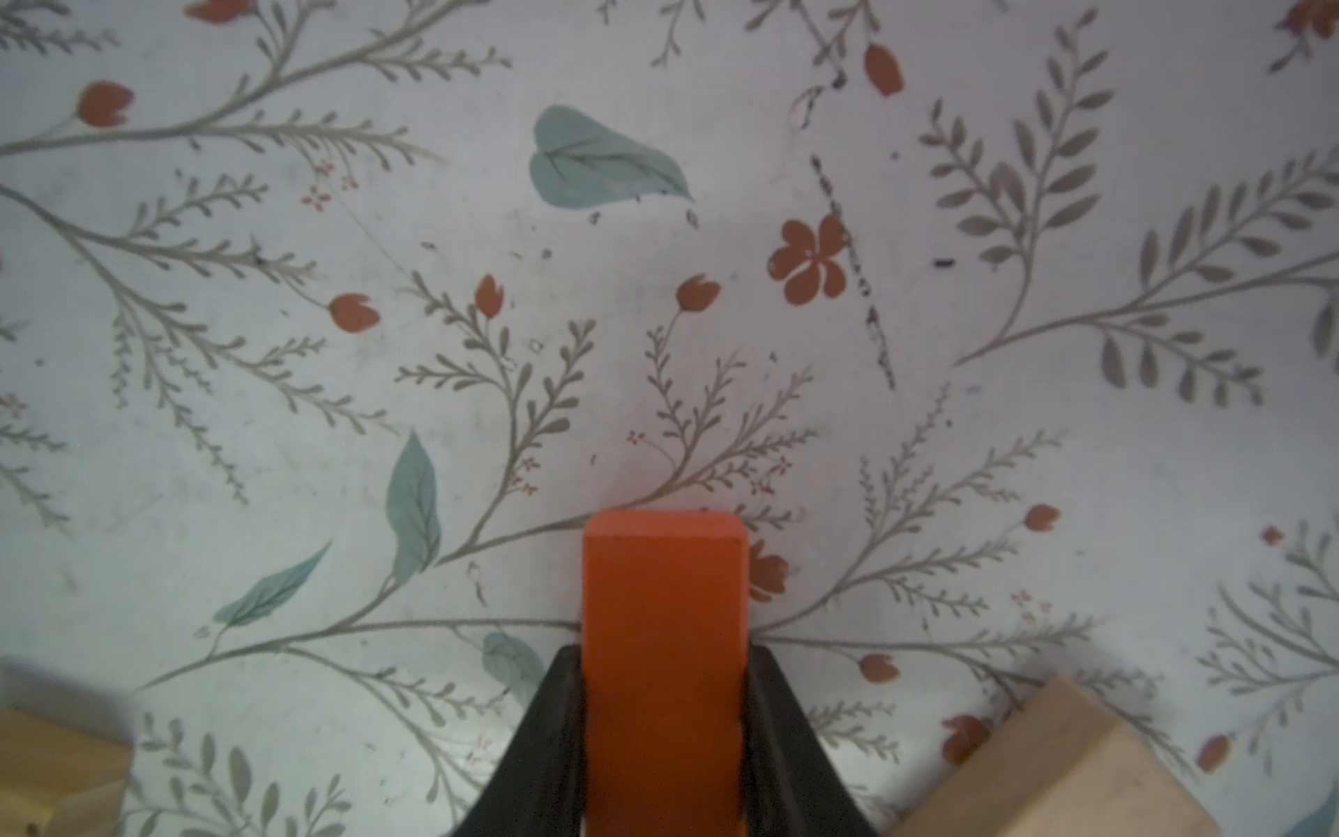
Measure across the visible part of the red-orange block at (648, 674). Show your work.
True span ~ 2.9 cm
Edge pixels: (583, 674), (745, 674)
Span in the image = 745 - 583 = 162 px
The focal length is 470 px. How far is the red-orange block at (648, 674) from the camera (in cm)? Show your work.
Depth = focal length * true span / span in the image = 470 * 2.9 / 162 = 8.4 cm
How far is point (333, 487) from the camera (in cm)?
9.7
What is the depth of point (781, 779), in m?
0.06
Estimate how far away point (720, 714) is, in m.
0.08
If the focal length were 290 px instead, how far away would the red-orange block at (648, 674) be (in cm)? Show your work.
Depth = focal length * true span / span in the image = 290 * 2.9 / 162 = 5.2 cm
